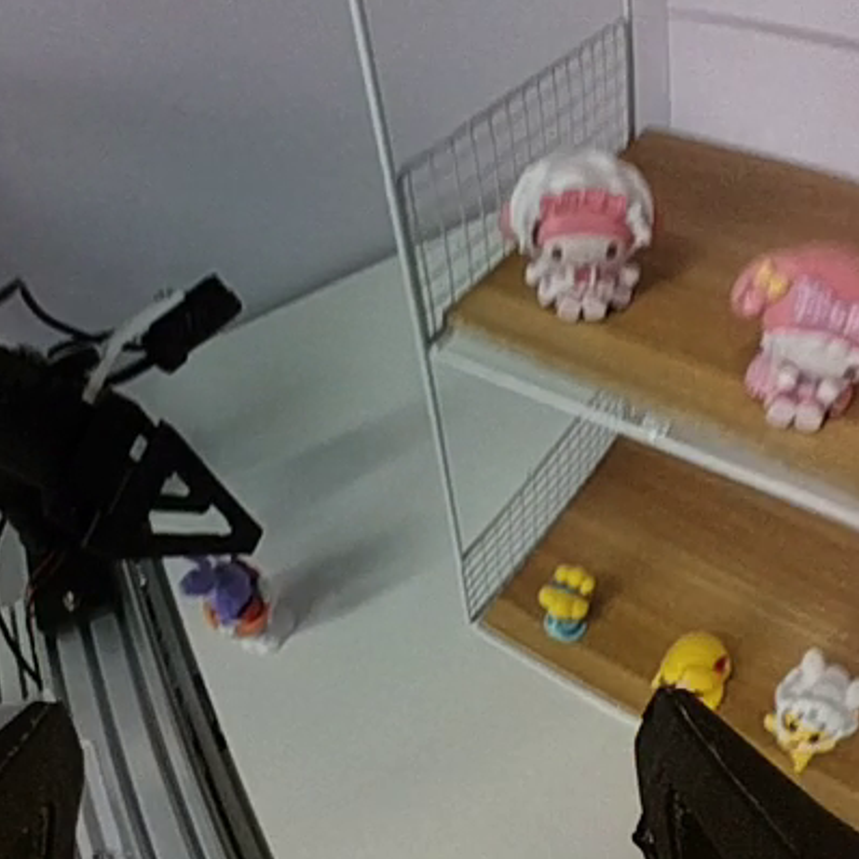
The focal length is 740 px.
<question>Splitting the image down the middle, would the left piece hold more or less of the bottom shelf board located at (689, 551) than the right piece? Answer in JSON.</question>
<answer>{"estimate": "less"}</answer>
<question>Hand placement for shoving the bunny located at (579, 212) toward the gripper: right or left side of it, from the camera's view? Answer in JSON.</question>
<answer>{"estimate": "right"}</answer>
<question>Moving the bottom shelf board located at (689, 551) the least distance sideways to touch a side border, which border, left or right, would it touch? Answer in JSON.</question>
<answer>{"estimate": "right"}</answer>
